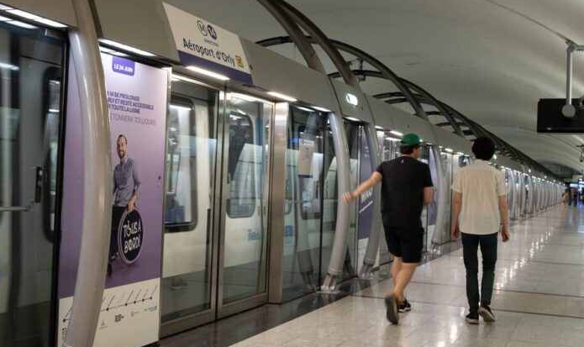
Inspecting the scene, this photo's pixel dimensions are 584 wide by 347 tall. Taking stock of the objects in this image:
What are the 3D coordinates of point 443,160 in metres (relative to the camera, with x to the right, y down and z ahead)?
(3.65, -0.32, 15.29)

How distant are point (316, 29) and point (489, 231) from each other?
3.80 metres

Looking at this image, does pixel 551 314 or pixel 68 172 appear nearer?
pixel 68 172

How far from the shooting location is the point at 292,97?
702 cm

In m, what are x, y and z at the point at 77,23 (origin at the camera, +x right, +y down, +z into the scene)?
(-1.33, -0.93, 3.95)

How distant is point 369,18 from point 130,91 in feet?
26.4

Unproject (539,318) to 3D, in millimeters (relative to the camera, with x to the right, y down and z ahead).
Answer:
(2641, 1549, 6757)

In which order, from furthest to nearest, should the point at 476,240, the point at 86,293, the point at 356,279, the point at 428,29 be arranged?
1. the point at 428,29
2. the point at 356,279
3. the point at 476,240
4. the point at 86,293

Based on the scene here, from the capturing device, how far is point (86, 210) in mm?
3972

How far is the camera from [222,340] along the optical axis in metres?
5.65

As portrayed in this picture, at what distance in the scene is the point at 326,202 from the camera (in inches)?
352

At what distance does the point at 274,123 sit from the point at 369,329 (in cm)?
262

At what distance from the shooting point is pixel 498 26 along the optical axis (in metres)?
11.1

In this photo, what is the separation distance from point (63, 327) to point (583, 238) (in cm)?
1777

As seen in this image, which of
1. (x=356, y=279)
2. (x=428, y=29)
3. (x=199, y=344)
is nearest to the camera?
(x=199, y=344)

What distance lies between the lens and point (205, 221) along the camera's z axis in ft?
20.6

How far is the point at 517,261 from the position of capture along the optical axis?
12.2 metres

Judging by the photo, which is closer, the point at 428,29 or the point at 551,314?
the point at 551,314

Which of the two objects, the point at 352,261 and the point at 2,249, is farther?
the point at 352,261

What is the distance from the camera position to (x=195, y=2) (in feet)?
34.5

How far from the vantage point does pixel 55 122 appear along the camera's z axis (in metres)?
4.35

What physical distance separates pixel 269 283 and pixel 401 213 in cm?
202

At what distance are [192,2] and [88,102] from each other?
6.95 m
